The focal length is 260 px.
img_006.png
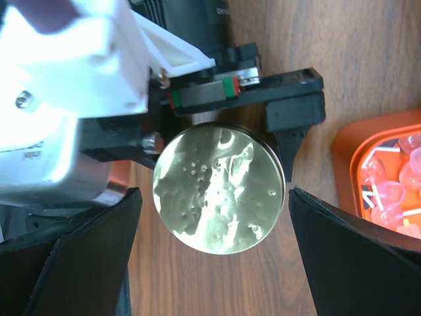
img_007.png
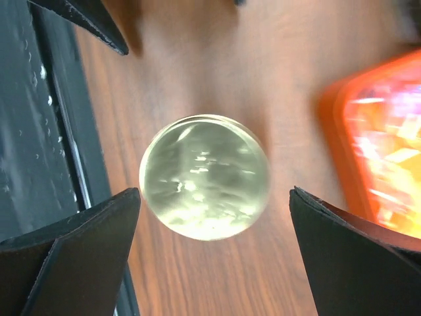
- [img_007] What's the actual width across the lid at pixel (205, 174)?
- I'd put it at 7.7 centimeters.
